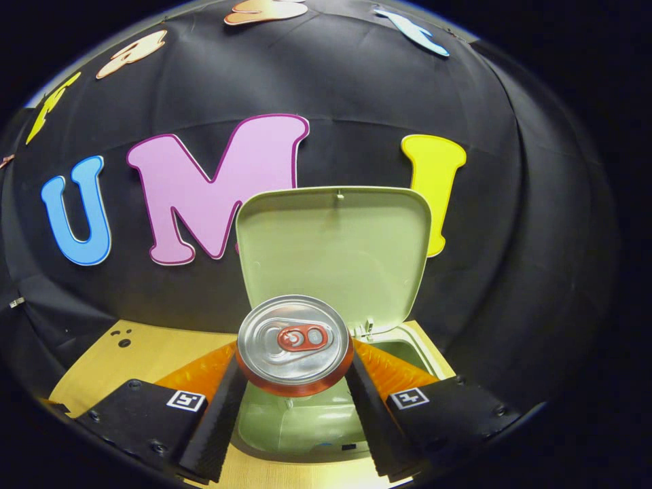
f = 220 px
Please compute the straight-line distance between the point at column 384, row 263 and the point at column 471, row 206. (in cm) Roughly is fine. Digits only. 36
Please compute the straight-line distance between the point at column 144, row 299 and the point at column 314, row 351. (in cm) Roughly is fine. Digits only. 61
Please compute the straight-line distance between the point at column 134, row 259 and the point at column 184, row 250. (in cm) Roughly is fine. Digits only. 16
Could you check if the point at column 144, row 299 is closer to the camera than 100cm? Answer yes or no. Yes
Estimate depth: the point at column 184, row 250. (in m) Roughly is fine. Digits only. 0.37
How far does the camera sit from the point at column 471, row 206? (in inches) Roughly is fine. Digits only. 16
